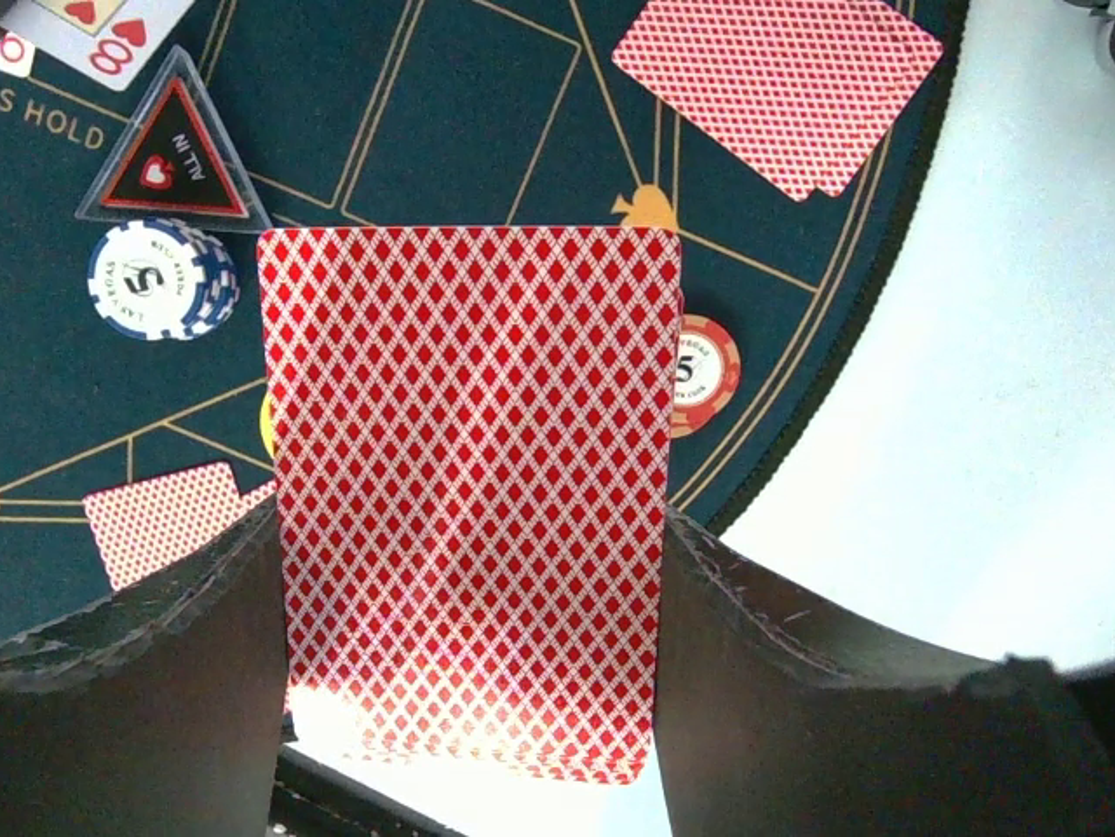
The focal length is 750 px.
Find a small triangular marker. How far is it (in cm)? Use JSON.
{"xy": [173, 175], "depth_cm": 27.0}
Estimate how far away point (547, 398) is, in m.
0.113
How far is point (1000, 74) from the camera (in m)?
0.270
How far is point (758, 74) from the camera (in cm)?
26.8
